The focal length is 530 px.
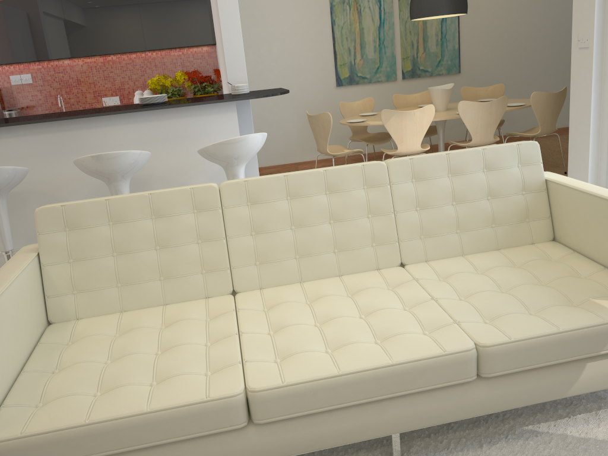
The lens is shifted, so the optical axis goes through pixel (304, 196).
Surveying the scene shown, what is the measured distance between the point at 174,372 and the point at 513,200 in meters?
1.74

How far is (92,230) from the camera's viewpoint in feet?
7.41

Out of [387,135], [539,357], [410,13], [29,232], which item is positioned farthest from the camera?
[387,135]

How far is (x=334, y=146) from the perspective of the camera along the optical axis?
5.71m

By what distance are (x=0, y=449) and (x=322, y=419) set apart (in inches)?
38.0

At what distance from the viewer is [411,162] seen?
2.47 m

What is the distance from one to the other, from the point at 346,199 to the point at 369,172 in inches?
6.6

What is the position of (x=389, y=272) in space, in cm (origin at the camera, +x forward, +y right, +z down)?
(238, 39, 34)

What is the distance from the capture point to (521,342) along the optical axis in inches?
70.0

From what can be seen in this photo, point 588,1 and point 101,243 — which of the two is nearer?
point 101,243

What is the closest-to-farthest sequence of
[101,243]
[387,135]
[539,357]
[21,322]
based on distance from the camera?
1. [539,357]
2. [21,322]
3. [101,243]
4. [387,135]

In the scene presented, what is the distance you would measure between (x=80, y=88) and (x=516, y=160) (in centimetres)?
543

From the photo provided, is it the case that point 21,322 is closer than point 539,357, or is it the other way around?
point 539,357

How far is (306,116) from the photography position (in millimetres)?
6904

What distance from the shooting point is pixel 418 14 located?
540 centimetres

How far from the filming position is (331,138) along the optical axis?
703 centimetres

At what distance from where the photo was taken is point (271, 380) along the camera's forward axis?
1.68 metres

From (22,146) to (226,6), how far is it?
1807 millimetres

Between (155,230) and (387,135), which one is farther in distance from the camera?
(387,135)

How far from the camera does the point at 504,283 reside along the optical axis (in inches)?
86.5

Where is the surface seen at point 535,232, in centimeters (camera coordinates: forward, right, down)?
(255, 112, 17)

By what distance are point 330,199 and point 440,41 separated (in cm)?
527

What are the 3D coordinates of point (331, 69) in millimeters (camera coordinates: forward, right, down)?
(6815, 350, -1649)
